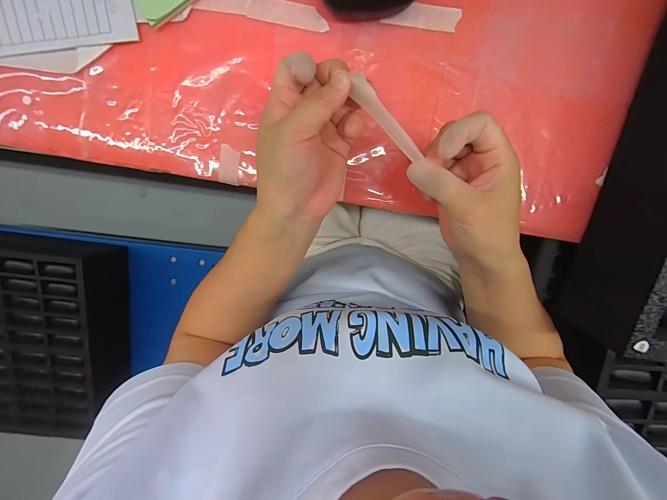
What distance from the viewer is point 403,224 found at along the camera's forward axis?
1.555ft

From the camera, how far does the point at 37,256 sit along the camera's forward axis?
704 millimetres

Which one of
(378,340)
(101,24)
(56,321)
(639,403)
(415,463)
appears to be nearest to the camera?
(415,463)

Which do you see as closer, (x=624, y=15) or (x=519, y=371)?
(x=519, y=371)

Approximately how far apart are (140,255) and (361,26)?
0.89 metres

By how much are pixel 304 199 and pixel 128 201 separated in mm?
1162

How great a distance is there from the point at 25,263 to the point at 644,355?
113.9 centimetres

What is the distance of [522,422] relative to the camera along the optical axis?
173mm

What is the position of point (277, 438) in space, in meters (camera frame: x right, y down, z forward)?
(-0.031, 0.105, 0.158)

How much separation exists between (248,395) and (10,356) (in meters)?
1.04

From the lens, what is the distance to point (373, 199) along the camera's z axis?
28.9 cm

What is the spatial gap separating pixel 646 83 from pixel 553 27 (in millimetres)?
100

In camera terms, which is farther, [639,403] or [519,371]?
[639,403]

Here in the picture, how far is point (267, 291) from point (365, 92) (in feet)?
0.62

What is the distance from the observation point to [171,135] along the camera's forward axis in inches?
10.80

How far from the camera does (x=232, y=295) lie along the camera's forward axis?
0.27 meters

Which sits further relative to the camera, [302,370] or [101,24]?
[101,24]

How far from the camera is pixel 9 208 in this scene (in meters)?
1.06

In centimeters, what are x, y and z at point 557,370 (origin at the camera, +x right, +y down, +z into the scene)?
(22.4, 12.1, 28.3)

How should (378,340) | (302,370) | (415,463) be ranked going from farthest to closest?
(378,340), (302,370), (415,463)

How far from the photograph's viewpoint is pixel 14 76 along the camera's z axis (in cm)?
26.2

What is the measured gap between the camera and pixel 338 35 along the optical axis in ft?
0.86

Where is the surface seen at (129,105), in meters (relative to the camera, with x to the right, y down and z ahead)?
(-0.194, -0.137, 0.269)
